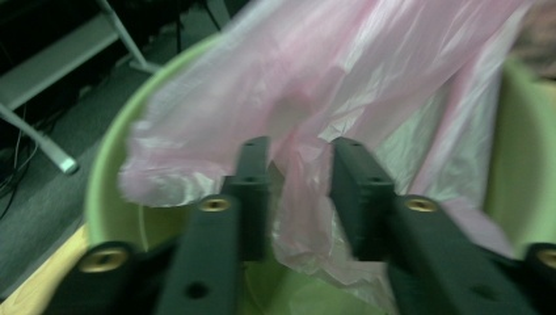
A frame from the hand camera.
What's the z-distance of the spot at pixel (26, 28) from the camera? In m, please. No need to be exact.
Close to 1.46 meters.

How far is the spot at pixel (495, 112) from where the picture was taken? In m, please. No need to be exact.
Estimated at 0.15 meters.

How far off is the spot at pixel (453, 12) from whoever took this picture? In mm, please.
It's 148 millimeters away.

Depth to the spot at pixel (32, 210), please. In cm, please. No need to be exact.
Somewhere near 130 centimeters.

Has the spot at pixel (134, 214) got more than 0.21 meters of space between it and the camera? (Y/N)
N

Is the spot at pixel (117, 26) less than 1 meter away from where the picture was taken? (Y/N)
N

